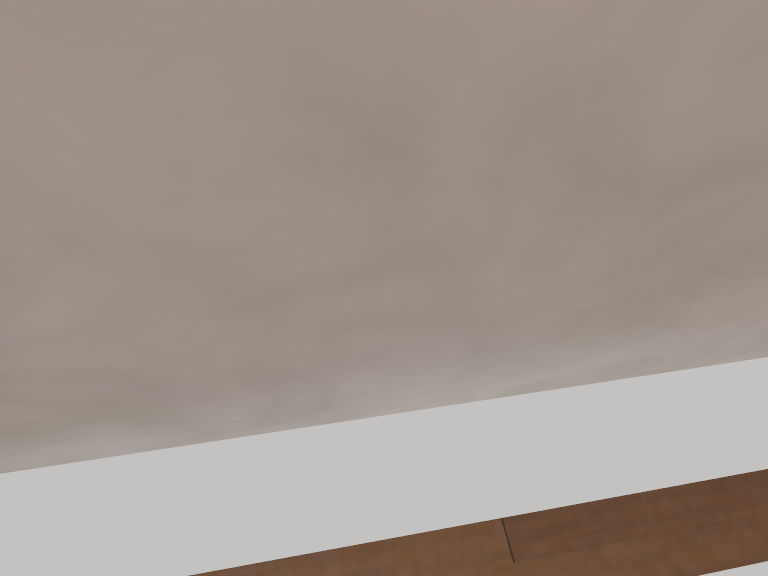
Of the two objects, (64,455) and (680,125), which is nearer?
(680,125)

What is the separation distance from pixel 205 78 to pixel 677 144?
67.2cm

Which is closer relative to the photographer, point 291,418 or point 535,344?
point 535,344

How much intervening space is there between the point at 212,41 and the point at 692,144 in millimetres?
689

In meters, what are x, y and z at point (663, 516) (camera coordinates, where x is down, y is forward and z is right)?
(0.779, 1.359, 0.953)

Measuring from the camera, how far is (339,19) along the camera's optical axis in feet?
1.324

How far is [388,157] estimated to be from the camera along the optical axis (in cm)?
55.2

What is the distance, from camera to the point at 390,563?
1271 mm

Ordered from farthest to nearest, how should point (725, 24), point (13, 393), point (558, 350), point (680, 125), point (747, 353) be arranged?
point (747, 353) > point (558, 350) > point (13, 393) > point (680, 125) > point (725, 24)

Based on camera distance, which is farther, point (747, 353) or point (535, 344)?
point (747, 353)

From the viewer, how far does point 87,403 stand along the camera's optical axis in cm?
104.3

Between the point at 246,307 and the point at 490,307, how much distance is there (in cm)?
55.3

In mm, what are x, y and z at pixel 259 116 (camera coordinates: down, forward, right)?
(-204, 474, -148)

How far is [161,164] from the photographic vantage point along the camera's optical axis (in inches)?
19.93

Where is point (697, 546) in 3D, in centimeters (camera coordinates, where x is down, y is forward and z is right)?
(85.0, 131.2, 103.1)

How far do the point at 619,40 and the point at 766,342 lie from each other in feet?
5.495

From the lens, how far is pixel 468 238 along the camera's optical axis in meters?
0.726

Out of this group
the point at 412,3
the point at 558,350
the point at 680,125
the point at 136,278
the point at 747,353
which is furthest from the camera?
the point at 747,353

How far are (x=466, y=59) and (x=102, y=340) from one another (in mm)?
842

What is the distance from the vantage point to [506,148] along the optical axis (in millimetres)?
571

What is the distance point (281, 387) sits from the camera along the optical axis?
115.6cm

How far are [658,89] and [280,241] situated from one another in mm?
580

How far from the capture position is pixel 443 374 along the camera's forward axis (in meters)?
1.274
